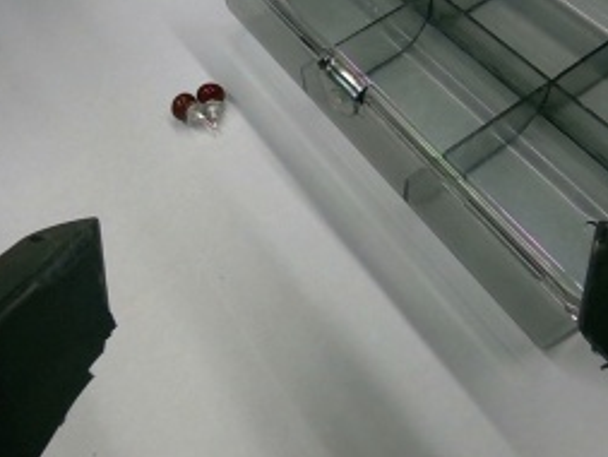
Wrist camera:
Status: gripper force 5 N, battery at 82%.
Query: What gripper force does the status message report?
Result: The status message reports a gripper force of 5 N.
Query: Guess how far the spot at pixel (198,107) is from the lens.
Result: 20.6 cm
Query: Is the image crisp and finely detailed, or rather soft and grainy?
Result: The image is rather soft and grainy.
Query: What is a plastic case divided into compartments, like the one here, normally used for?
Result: It is normally used for storing and sorting small items.
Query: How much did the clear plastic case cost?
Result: The photo doesn't show a price, so I can't tell what it cost.
